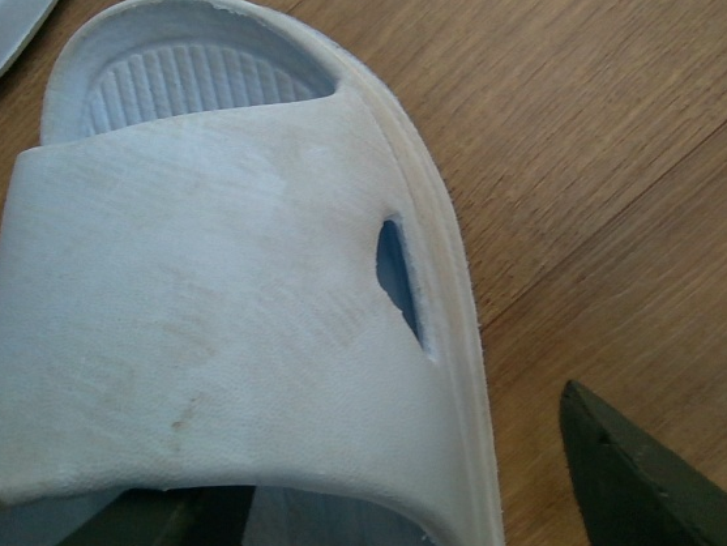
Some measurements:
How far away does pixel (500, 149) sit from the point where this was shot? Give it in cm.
12.7 cm
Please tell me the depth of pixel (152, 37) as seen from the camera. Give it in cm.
11.5 cm
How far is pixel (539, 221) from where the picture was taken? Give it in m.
0.124 m
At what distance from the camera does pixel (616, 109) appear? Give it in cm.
12.4 cm
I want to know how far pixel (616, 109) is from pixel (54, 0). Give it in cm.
15.7 cm
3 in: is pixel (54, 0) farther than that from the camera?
yes
